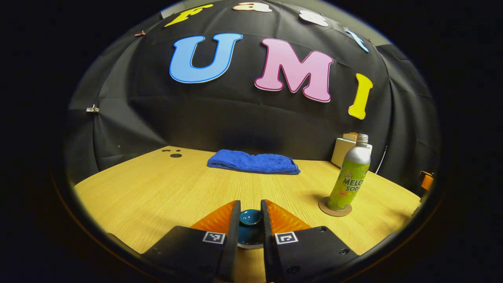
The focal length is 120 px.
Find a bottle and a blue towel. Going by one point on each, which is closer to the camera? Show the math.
Bottle: pixel (351, 174), depth ≈ 16.6 cm
Blue towel: pixel (236, 160), depth ≈ 45.8 cm
Comparison: 16.6 < 45.8
Closer: bottle
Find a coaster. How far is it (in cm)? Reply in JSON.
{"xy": [332, 212], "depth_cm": 17.8}
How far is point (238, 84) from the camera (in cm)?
44.6
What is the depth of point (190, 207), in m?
0.18
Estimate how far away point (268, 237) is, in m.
0.06
